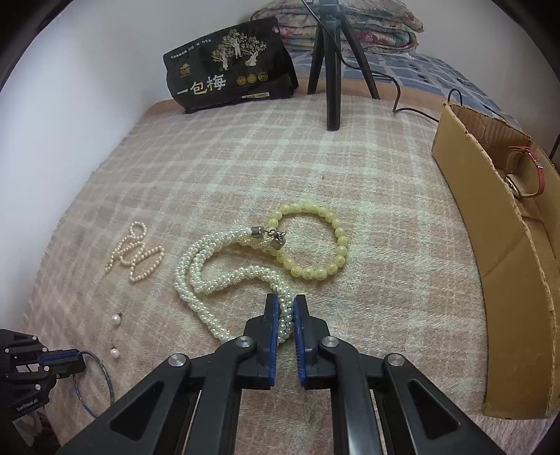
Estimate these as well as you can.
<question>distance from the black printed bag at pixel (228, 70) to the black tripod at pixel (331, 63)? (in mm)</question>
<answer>182 millimetres</answer>
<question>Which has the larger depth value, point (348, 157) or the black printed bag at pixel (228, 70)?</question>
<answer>the black printed bag at pixel (228, 70)</answer>
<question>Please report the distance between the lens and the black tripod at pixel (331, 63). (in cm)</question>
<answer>18.3 centimetres</answer>
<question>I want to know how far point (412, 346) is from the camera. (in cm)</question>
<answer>9.8 centimetres</answer>
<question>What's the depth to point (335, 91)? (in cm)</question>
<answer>20.4 centimetres</answer>
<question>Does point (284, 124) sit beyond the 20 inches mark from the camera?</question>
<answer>no</answer>
